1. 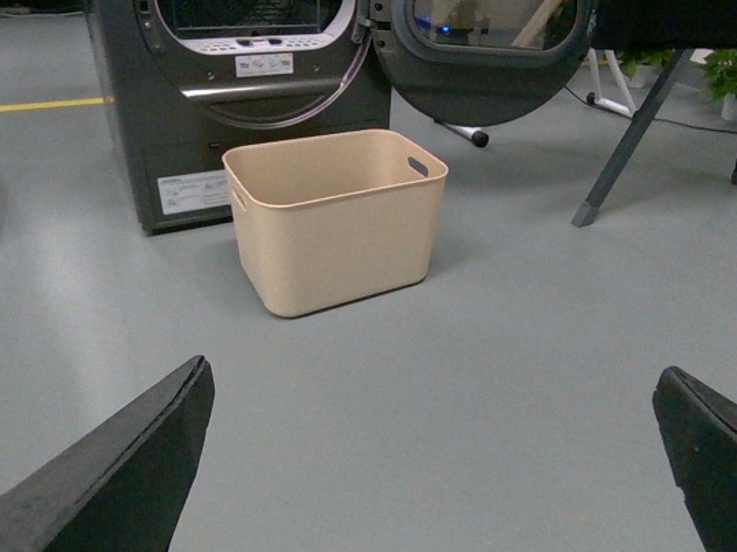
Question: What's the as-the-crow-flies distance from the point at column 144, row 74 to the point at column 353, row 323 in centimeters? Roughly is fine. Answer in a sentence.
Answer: The distance is about 62 centimetres.

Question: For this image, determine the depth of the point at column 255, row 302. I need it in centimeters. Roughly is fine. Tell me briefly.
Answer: 105 centimetres.

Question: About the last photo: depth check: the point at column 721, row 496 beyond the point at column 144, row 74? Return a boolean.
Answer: false

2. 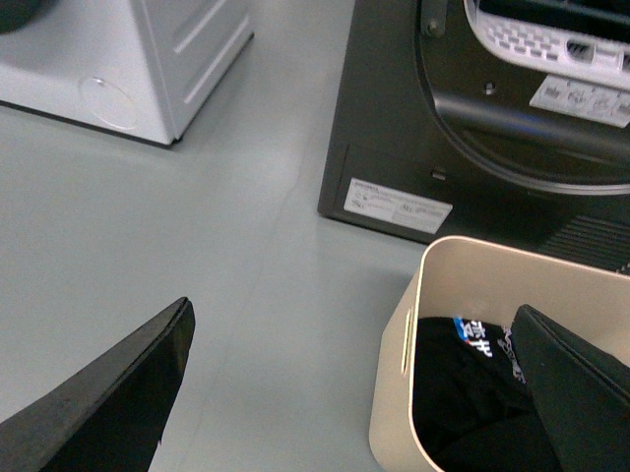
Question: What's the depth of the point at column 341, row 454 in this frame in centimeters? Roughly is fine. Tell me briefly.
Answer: 52 centimetres from the camera.

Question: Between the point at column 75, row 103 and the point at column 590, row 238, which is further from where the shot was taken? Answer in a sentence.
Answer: The more distant is the point at column 75, row 103.

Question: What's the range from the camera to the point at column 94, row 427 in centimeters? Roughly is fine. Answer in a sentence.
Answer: I'd say 6 centimetres.

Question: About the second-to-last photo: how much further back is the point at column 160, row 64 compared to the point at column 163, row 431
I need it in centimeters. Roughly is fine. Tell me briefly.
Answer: 96 centimetres farther.

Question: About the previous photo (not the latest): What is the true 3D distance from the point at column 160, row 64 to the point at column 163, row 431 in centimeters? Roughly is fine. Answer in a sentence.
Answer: They're about 112 centimetres apart.

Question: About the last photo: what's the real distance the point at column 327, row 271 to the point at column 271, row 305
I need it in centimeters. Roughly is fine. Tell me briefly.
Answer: Approximately 12 centimetres.

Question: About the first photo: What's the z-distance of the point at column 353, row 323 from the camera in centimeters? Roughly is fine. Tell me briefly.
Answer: Depth: 101 centimetres.

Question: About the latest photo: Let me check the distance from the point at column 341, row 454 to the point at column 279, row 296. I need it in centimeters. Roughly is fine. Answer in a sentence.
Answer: I'd say 25 centimetres.

